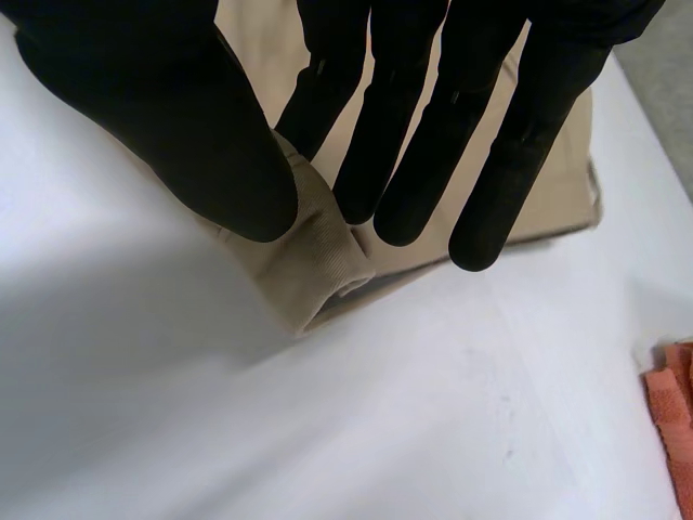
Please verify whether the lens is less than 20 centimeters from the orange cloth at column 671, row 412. no
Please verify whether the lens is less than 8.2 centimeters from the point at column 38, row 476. no
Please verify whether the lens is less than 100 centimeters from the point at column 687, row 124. yes
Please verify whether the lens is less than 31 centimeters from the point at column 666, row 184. no
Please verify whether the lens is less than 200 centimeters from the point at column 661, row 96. yes
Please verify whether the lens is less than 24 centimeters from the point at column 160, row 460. yes
